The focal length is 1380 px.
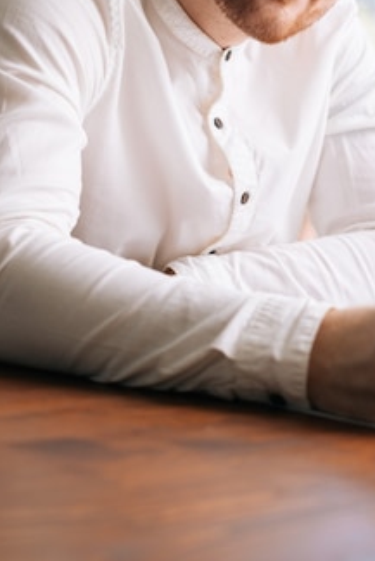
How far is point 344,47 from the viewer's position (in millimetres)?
1891

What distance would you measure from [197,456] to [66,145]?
50 cm

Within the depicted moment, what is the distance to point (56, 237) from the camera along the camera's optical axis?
1190 mm

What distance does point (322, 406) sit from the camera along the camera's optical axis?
3.52 ft

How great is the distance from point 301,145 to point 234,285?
0.37m

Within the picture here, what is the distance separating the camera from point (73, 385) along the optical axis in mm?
1109

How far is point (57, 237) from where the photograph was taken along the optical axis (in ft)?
3.91

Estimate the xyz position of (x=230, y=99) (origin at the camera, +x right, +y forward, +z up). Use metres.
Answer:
(0.05, 1.69, 0.22)

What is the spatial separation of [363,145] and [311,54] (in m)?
0.14

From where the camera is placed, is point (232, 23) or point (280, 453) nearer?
point (280, 453)

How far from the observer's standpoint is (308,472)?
88cm

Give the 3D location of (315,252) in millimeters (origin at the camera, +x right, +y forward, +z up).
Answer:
(144, 1549, 31)

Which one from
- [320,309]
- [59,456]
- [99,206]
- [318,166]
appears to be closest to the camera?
[59,456]

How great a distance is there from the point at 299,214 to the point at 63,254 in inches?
28.5

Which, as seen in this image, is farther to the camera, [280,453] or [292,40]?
[292,40]

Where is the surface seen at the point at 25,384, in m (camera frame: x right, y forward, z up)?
(-0.13, 1.10, -0.08)

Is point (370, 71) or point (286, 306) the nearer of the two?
point (286, 306)

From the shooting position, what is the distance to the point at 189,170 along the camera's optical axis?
1586mm

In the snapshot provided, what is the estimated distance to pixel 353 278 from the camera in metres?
1.56

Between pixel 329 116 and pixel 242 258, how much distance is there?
449mm

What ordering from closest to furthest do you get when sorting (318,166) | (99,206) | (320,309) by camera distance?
(320,309), (99,206), (318,166)

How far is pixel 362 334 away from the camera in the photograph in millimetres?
1045

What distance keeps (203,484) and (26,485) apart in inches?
4.2
